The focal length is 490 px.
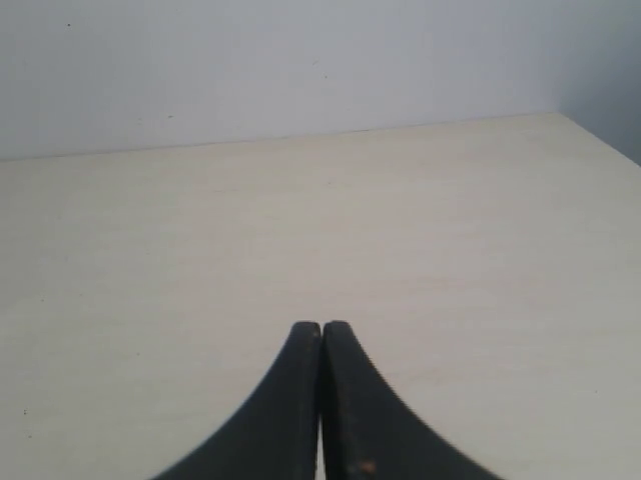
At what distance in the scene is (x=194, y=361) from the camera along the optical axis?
1.132ft

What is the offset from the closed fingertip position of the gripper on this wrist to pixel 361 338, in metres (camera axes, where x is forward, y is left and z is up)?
(0.233, -0.031, -0.053)

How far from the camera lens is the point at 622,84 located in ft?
2.118

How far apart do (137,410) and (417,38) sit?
493 millimetres

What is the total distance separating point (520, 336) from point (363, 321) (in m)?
0.110

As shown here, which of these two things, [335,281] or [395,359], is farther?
[335,281]

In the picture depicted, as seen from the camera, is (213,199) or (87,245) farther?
(213,199)

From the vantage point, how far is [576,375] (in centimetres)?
31.9

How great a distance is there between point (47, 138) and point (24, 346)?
35.8 centimetres

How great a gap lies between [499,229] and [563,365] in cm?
15.6

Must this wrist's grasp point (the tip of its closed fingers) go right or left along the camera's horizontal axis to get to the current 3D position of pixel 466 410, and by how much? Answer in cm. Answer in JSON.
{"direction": "right", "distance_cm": 9.0}

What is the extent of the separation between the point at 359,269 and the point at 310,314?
0.064 m

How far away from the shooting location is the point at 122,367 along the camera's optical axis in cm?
34.4

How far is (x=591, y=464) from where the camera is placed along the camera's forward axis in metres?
0.270

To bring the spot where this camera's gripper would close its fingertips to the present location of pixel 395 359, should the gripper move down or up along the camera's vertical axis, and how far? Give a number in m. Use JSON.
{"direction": "down", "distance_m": 0.062}

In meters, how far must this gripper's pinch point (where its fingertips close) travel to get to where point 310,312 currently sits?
0.260

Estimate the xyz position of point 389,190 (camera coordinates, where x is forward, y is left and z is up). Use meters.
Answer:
(0.523, -0.074, 0.032)

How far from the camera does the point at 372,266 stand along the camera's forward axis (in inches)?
16.52

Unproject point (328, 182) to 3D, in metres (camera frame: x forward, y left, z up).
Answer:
(0.545, -0.010, 0.042)

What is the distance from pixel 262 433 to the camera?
7.2cm

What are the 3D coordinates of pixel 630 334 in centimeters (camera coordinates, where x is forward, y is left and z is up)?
(34.6, -21.6, -7.9)

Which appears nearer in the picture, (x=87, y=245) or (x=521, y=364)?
(x=521, y=364)

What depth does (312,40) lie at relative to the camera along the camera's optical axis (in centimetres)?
58.3

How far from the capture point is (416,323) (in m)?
0.362

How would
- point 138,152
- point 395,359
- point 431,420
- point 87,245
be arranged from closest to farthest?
point 431,420, point 395,359, point 87,245, point 138,152

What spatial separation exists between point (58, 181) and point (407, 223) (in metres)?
0.402

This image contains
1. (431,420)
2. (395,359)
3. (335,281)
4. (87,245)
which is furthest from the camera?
(87,245)
